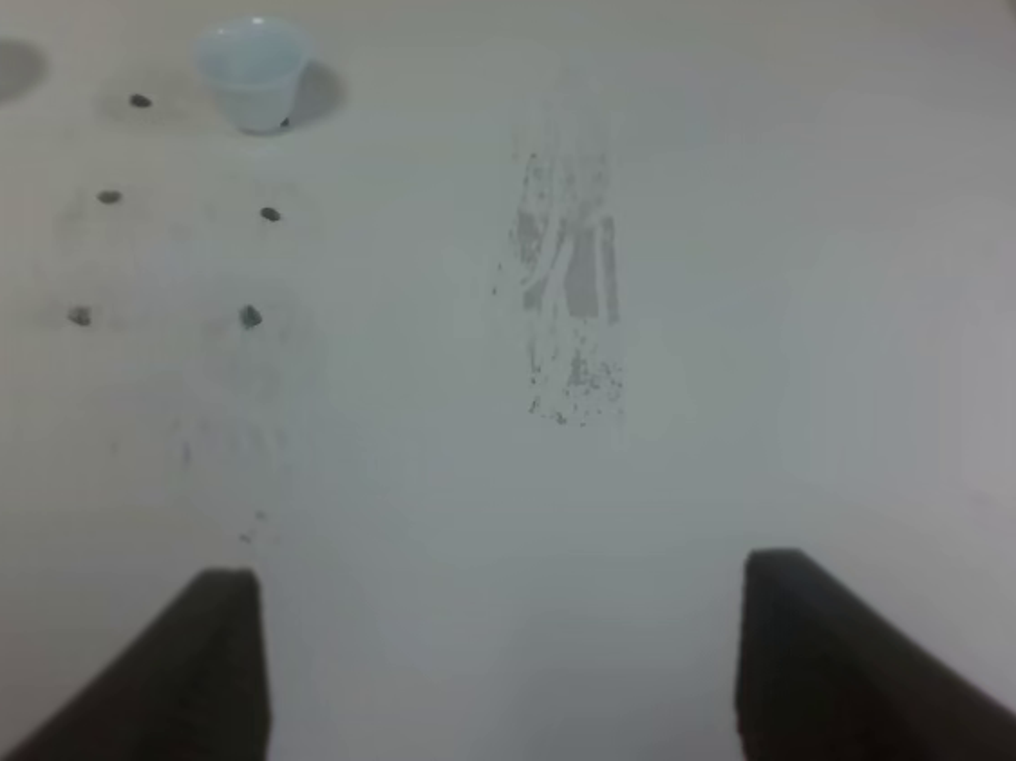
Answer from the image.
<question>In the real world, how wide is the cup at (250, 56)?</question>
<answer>Roughly 5.3 centimeters.</answer>
